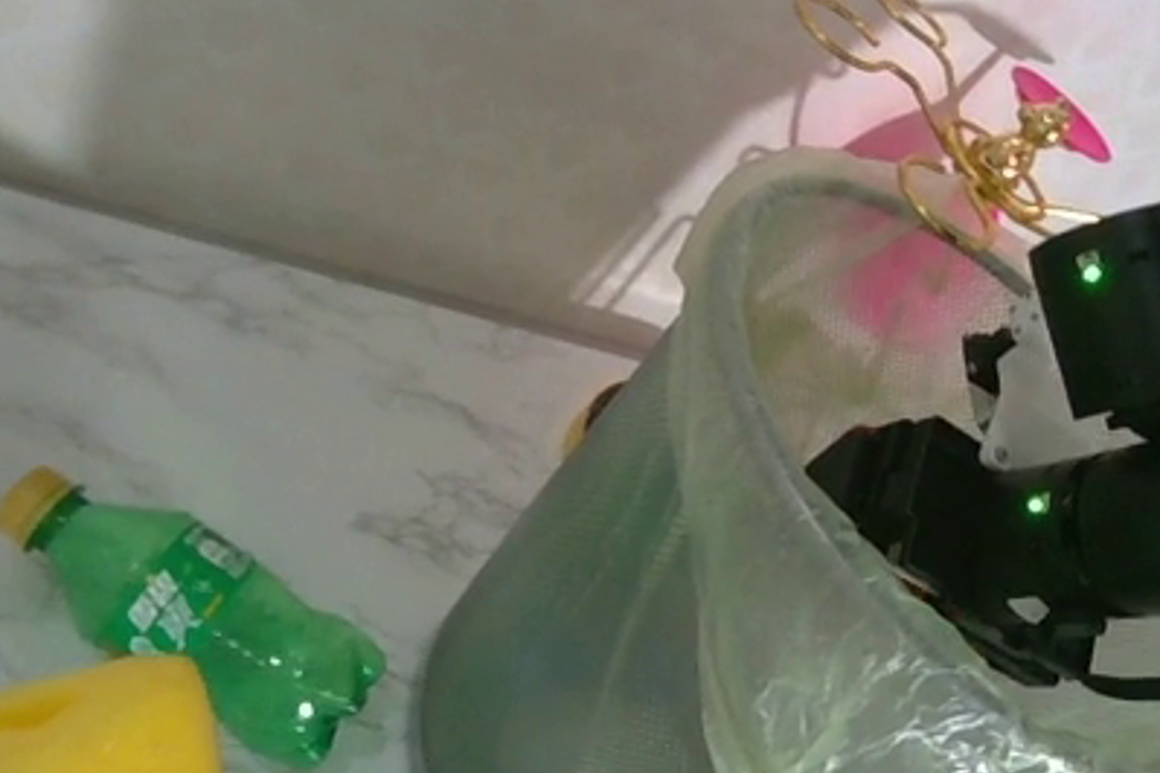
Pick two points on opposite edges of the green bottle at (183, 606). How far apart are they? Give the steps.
Real size: about 15.7 cm
Edge pixels: (10, 491), (346, 715)
Size in the image = sqrt((346 - 10)^2 + (715 - 491)^2) = 404 px
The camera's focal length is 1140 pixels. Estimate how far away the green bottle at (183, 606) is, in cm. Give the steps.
Depth = focal length * real size / size in the image = 1140 * 15.7 / 404 = 44.3 cm
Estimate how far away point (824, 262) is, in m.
0.482
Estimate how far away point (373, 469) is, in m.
0.600
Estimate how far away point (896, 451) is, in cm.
42.8
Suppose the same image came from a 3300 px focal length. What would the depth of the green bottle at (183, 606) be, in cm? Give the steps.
Depth = focal length * real size / size in the image = 3300 * 15.7 / 404 = 128.2 cm
